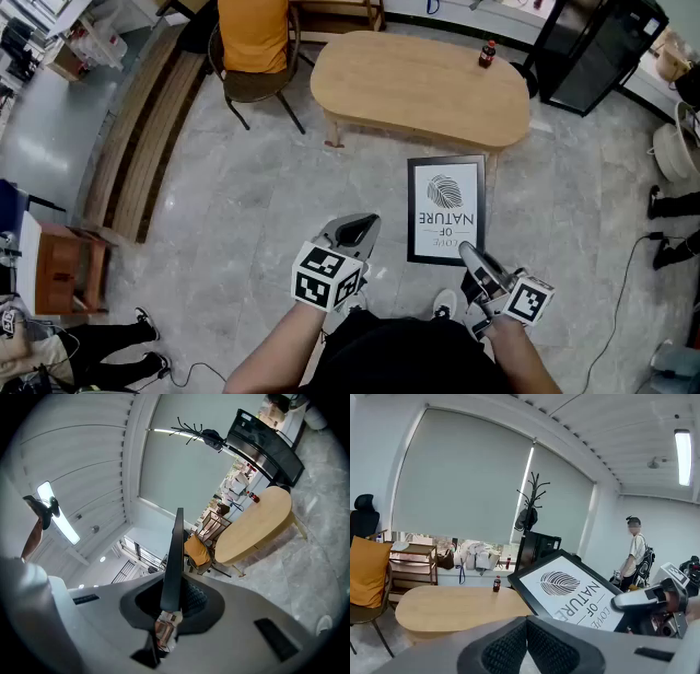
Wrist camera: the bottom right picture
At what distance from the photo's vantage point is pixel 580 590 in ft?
0.64

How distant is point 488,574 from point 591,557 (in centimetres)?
239.2

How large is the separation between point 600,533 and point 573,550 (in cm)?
83.6

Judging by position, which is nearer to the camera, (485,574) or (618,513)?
(485,574)

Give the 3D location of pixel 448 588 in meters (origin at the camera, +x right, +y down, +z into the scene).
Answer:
(-0.663, 0.448, 0.869)

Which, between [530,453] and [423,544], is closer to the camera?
[423,544]

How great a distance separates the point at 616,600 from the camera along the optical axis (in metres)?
0.16

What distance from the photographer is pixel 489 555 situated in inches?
65.30

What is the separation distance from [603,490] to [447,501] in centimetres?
304.9

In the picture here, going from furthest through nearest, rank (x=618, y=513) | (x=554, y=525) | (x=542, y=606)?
(x=618, y=513) → (x=554, y=525) → (x=542, y=606)

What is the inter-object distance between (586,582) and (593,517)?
2.77 m

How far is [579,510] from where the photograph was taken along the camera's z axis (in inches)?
99.42

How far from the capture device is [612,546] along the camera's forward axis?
2744 millimetres

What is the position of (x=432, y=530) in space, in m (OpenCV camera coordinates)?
(-1.248, -0.088, 1.424)

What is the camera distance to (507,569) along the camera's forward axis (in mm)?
1828

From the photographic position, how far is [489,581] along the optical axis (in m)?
1.65

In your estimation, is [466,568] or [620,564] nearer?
[466,568]

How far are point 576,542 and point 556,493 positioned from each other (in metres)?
1.19

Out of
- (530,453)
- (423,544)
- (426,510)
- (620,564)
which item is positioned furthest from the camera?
(620,564)

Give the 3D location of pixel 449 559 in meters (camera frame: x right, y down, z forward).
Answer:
(-0.954, 0.298, 1.374)

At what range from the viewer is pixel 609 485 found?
8.489ft

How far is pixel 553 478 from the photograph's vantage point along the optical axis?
2.10 metres

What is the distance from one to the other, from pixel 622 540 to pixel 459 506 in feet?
11.53
